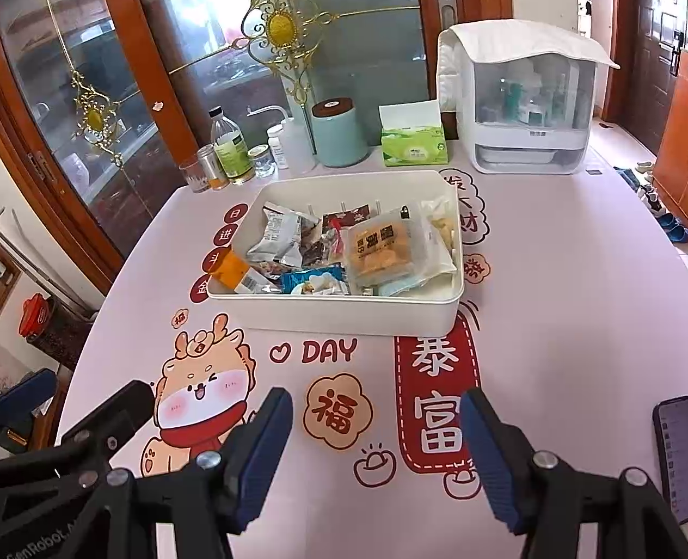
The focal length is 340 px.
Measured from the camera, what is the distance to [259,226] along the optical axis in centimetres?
52.8

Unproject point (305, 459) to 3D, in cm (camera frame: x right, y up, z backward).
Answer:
(-4.6, -19.4, -32.3)

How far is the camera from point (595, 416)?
0.879 ft

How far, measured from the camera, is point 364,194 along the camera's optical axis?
52.4cm

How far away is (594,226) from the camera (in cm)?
44.4

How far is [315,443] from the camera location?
33.4 cm

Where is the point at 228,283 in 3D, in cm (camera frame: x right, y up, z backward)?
(-15.4, -0.4, -42.5)

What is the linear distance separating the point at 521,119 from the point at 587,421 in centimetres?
49.6

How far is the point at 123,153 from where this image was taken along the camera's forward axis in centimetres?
141.0

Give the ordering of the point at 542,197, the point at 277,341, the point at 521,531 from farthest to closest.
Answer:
the point at 542,197, the point at 277,341, the point at 521,531

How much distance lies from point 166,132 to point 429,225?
741 mm

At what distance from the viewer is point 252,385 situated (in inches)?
15.71

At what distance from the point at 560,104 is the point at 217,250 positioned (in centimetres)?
69.1

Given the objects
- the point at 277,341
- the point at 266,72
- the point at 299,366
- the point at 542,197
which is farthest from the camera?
the point at 266,72

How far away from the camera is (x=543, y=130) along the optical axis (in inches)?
18.50

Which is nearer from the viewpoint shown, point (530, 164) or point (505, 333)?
point (505, 333)

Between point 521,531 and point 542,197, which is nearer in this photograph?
point 521,531

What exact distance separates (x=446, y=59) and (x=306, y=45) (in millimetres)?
297

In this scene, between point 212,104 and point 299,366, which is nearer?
point 299,366

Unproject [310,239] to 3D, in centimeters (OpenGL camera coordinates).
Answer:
(-5.3, 6.3, -51.7)

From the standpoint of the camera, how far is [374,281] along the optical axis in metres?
0.403

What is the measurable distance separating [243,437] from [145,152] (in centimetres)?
201.5

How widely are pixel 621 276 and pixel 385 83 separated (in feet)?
2.021
